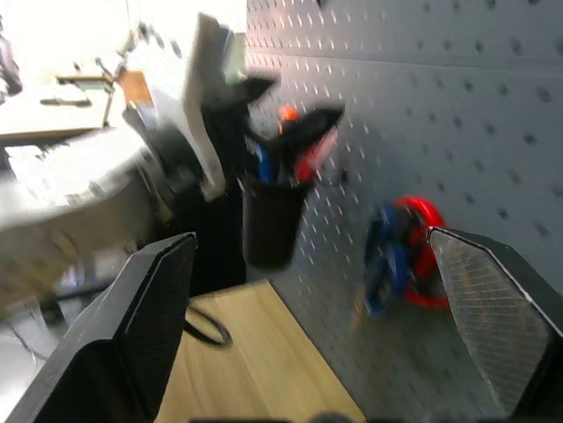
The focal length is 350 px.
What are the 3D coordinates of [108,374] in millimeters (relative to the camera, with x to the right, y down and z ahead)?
(-31, 30, 63)

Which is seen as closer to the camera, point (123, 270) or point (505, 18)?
point (123, 270)

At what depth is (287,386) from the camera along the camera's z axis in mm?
437

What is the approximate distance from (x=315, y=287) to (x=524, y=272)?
39.7 centimetres

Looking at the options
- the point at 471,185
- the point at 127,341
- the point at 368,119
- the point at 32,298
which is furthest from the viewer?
the point at 368,119

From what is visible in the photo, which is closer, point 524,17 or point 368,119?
point 524,17

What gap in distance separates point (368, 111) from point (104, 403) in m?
0.294

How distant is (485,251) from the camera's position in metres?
0.080

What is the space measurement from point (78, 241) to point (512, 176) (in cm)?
24.6

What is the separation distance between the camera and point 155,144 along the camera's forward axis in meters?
0.203

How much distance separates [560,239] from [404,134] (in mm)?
126

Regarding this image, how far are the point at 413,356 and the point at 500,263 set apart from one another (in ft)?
0.872

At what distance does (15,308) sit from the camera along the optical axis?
0.173 meters

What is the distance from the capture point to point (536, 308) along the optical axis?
0.211 ft

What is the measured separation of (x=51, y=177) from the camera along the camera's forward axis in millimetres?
191

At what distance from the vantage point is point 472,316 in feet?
0.277

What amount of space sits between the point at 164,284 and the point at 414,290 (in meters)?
0.238

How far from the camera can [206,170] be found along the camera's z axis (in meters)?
0.210

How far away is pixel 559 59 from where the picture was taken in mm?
173

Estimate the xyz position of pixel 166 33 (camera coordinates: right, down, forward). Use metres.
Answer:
(-0.058, -0.093, 0.180)

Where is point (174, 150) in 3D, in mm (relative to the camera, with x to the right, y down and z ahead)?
(-61, -36, 205)

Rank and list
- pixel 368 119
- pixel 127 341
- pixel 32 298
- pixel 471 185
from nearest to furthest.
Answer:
pixel 127 341 → pixel 32 298 → pixel 471 185 → pixel 368 119
